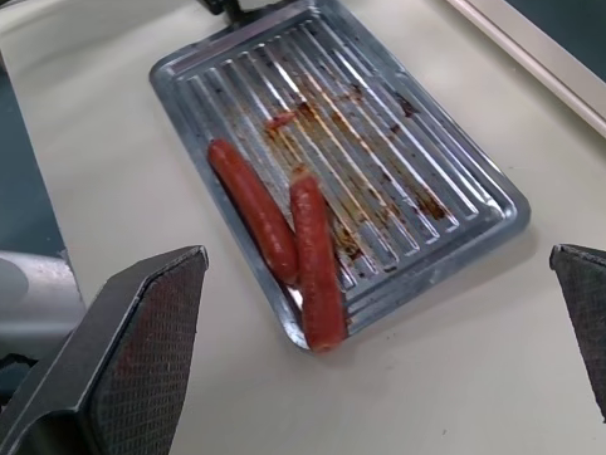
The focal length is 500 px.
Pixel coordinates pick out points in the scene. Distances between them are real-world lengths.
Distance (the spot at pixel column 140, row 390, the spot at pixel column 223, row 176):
234 mm
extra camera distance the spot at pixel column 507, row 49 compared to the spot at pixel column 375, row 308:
75 mm
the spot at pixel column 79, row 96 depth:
346 mm
